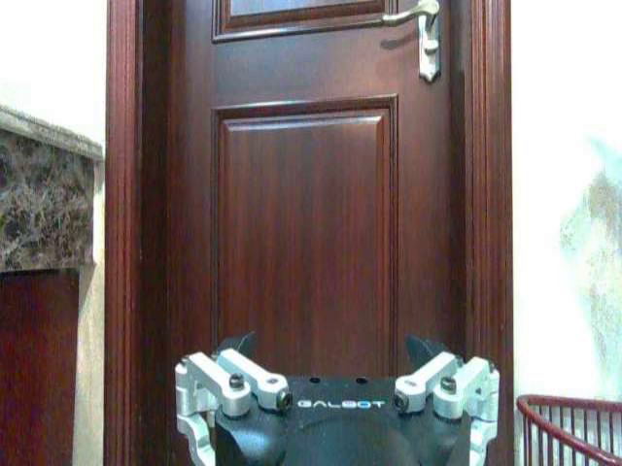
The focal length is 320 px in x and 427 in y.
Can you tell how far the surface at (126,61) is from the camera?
Estimated at 711 mm.
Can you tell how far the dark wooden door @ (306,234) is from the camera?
Estimated at 767 mm.
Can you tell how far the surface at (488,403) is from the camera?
Estimated at 152 mm.
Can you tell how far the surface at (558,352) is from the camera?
Estimated at 580 mm.
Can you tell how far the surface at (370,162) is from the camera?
Estimated at 745 mm.
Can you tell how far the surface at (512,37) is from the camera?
Estimated at 605 mm.
